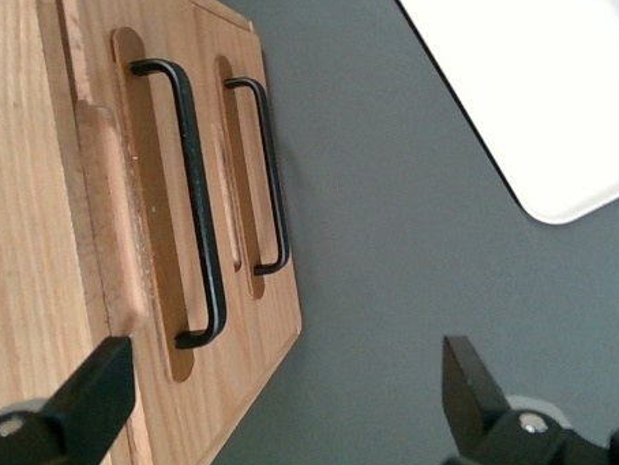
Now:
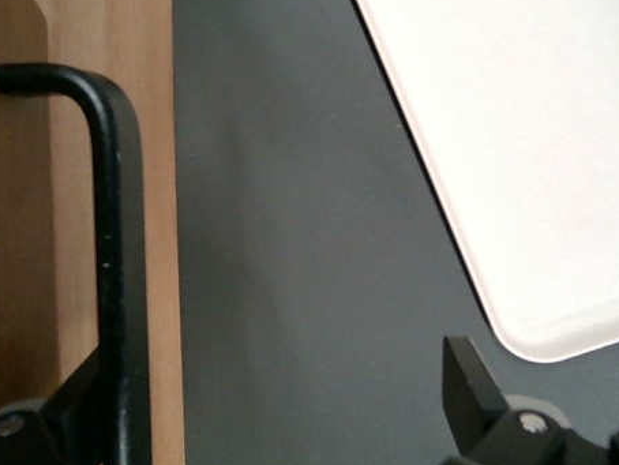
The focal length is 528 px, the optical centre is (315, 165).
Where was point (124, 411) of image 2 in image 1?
on the gripper
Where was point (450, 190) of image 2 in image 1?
[477, 111]
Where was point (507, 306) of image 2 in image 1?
[530, 187]
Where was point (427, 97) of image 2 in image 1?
[451, 48]
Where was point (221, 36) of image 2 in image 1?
[299, 28]
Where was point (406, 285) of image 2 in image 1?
[455, 184]
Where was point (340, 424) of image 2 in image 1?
[420, 292]
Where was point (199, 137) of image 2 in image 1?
[292, 101]
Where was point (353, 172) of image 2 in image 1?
[406, 109]
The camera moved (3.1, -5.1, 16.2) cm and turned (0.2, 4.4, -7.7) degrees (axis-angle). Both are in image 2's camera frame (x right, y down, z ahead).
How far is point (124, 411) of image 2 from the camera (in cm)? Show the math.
In image 1: it moves with the camera, so can't triangulate
Estimated depth ≈ 11.7 cm
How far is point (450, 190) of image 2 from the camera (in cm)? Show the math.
In image 1: (477, 111)
Lens distortion: small
Without the rotation = (477, 111) rotated by (-0.2, -4.4, 7.7) degrees = (439, 133)
Shift in y = 133 - 190 = -57 px
Pixels from centre = 133 - 165 = -32 px
Depth = (focal length · move down - pixels from centre · move ahead) / shift = (528 · (-5.1) - (-32) · 16.2) / (-57) = (-2692.8 - (-518.4)) / (-57) = -2174.4 / (-57) = 38.1 cm
